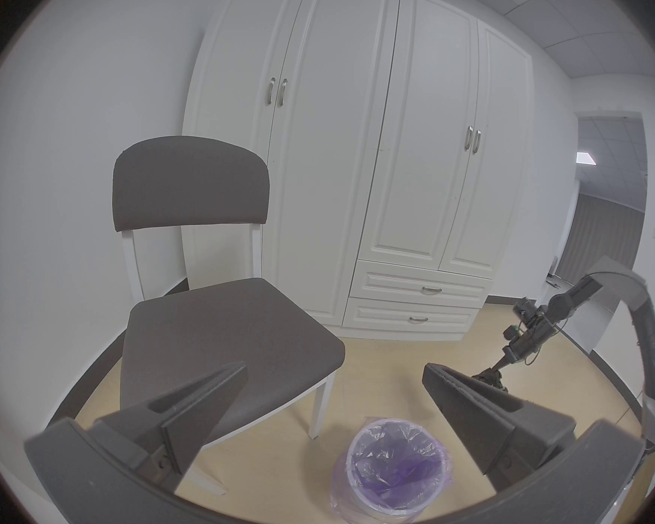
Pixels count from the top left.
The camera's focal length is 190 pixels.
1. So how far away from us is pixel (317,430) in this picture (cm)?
About 46.5 cm
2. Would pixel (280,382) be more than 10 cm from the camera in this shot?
Yes
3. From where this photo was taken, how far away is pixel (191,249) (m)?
About 0.787 m
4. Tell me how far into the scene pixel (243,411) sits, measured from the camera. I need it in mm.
About 204 mm
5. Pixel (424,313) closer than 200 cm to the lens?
Yes
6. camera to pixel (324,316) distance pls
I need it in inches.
About 36.4 in
